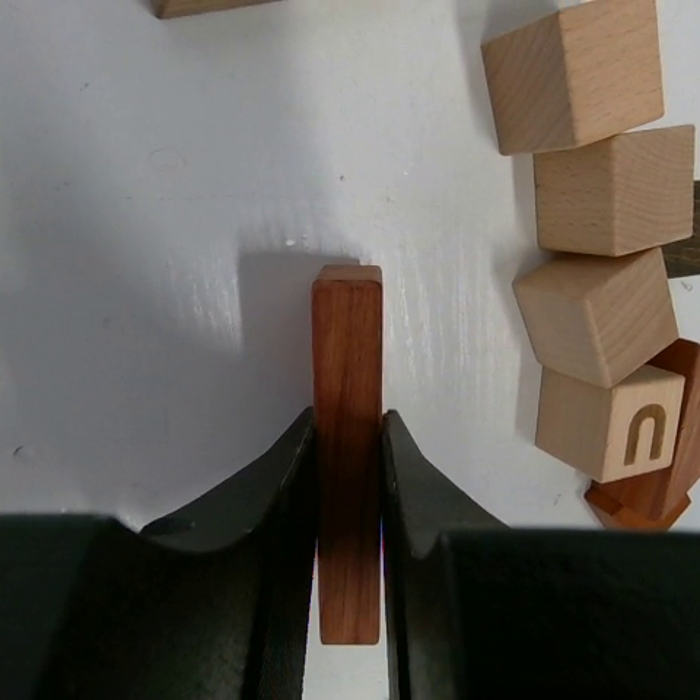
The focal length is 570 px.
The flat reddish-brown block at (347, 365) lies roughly 3.2 cm from the fingertips.
